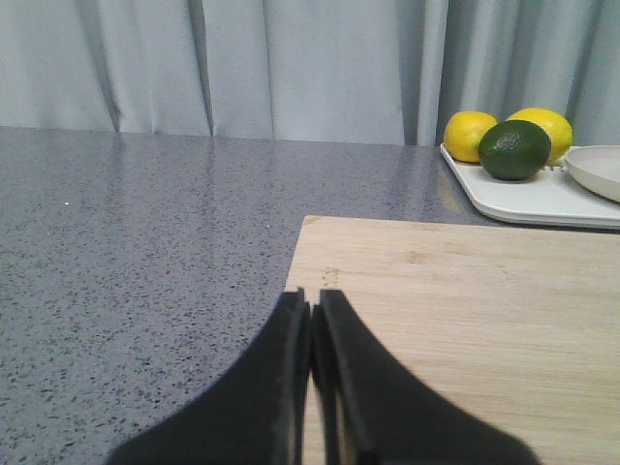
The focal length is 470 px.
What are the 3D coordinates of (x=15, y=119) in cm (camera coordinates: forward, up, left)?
(69.9, 13.3, 43.2)

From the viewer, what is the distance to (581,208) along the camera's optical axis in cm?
45.5

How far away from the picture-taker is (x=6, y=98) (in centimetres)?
68.7

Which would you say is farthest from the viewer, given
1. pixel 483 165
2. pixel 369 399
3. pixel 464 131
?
pixel 464 131

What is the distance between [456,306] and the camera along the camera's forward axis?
10.46 inches

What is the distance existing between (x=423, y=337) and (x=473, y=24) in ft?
1.78

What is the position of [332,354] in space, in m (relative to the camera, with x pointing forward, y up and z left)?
(0.092, -0.028, -0.004)

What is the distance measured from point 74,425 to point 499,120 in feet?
2.23

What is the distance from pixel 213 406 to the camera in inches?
2.71

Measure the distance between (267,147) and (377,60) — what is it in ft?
0.63

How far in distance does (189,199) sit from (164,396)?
26.2cm

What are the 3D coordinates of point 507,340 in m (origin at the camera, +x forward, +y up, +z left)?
(0.240, -0.065, -0.098)

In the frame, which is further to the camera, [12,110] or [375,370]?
[12,110]

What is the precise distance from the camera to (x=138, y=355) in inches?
9.56

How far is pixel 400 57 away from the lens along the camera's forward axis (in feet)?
2.15

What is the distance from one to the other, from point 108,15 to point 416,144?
460mm

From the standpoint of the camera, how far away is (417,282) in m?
0.29

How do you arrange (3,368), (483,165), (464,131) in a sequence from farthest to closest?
(464,131), (483,165), (3,368)

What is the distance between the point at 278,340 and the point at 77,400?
0.546 feet

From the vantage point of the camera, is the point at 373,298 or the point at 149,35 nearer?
the point at 373,298

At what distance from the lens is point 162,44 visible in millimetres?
644

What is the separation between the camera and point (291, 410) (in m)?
0.07

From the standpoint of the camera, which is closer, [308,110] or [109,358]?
[109,358]
